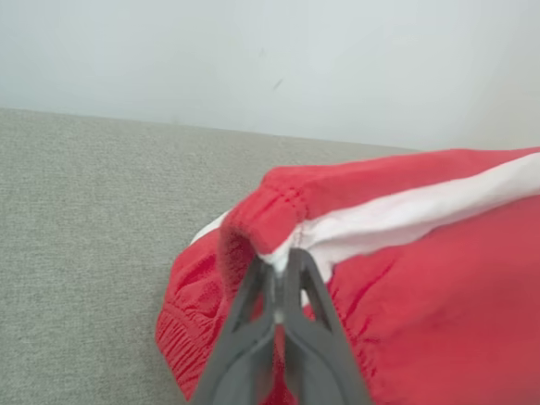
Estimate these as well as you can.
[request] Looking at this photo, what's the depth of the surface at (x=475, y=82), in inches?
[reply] 28.8 in
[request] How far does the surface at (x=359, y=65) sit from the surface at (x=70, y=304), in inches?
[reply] 21.0 in
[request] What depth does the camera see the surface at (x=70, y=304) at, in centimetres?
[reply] 21.1 cm
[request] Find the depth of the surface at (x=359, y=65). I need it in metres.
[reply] 0.637 m
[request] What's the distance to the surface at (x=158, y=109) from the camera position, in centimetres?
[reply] 56.5 cm
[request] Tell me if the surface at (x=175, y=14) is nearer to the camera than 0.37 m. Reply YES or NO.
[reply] NO
